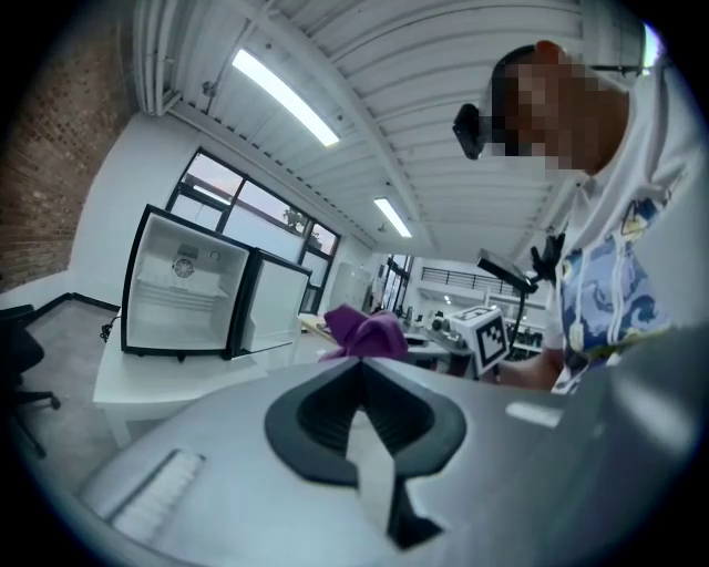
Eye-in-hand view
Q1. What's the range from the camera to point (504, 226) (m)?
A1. The camera depth at point (504, 226) is 2.02 metres.

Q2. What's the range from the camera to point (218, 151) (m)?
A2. The camera depth at point (218, 151) is 1.64 metres.

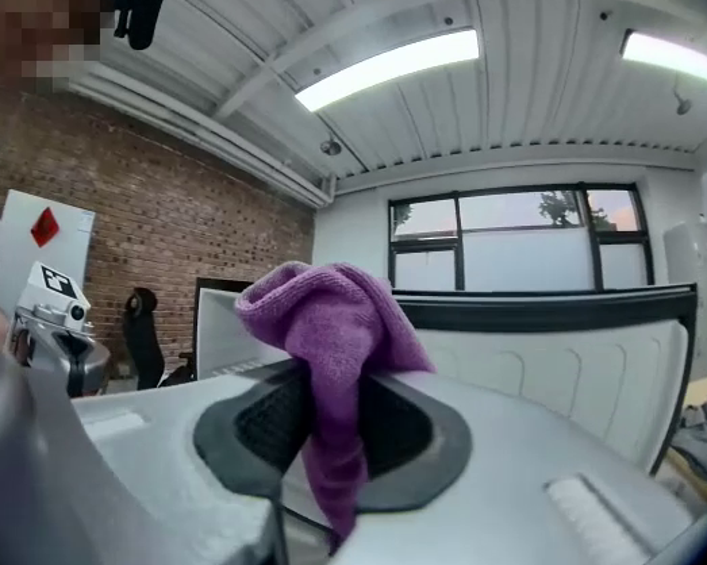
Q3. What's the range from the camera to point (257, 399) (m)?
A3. The camera depth at point (257, 399) is 0.06 metres.

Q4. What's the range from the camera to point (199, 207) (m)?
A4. The camera depth at point (199, 207) is 1.45 metres.

